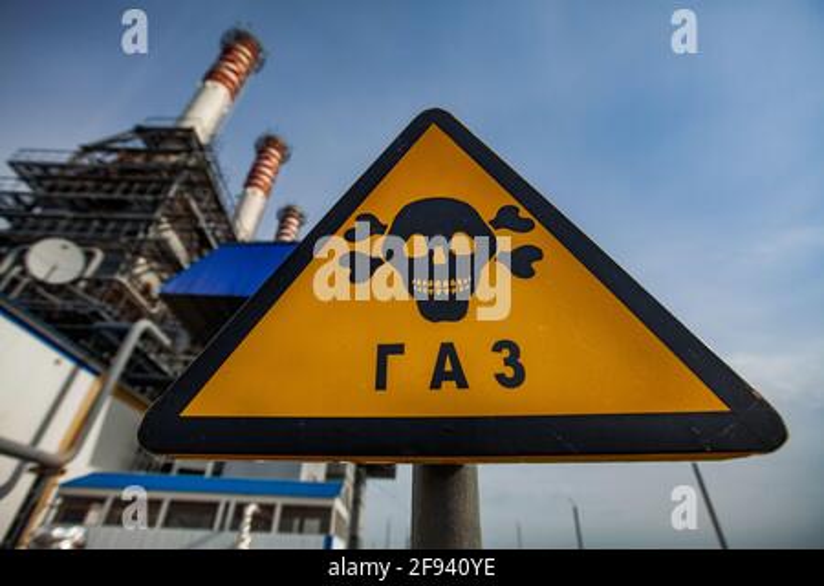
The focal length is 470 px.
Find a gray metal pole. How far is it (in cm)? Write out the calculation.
Position in the image: (445, 508)
Endpoints: (442, 466), (447, 548)
Size in pixels = √((447 − 442)² + (548 − 466)²) = 82 px
Actual size ≈ 6.5 cm
Depth = focal length × actual size / size in pixels = 470 × 6.5 / 82 = 37.3 cm
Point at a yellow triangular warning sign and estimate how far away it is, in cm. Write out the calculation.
Position in the image: (455, 336)
Endpoints: (224, 330), (779, 418)
Size in pixels = √((779 − 224)² + (418 − 330)²) = 562 px
Actual size ≈ 46.0 cm
Depth = focal length × actual size / size in pixels = 470 × 46.0 / 562 = 38.5 cm
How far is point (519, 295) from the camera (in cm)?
40.2
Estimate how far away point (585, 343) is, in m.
0.380
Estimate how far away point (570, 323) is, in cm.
39.0
